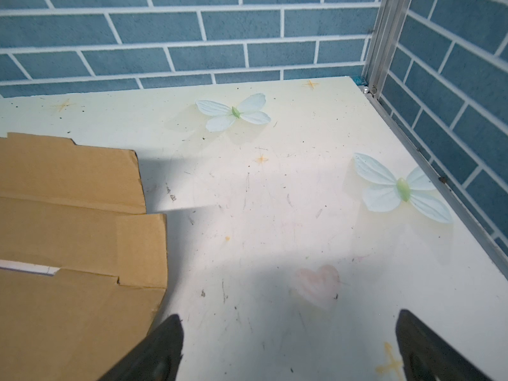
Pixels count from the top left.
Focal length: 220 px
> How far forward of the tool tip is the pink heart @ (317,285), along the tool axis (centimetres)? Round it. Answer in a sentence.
For the fingertips to be even with the pink heart @ (317,285), the arm must advance 6 centimetres.
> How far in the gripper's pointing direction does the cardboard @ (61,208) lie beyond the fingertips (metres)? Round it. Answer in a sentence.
Along the gripper's pointing direction, the cardboard @ (61,208) lies ahead of the fingertips by 0.12 metres.
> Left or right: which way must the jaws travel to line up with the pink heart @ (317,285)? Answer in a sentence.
In the photo, the pink heart @ (317,285) is found to the right of the gripper.
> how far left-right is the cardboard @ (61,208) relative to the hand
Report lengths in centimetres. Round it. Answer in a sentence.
The side offset from the fingertips to the cardboard @ (61,208) works out to 21 centimetres left.
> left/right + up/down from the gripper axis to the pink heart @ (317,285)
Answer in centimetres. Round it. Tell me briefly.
Move 3 centimetres right and 5 centimetres down.
